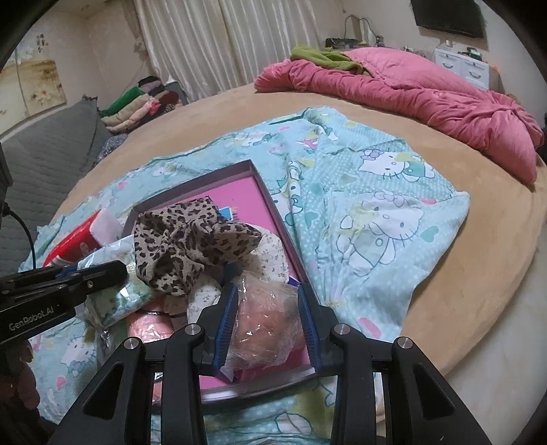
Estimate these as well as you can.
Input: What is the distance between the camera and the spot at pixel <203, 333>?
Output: ~74 mm
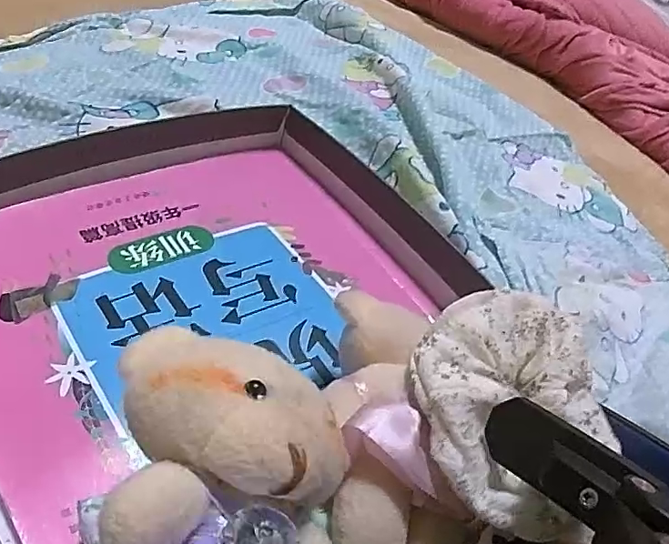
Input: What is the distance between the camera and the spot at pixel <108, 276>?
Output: ~228 mm
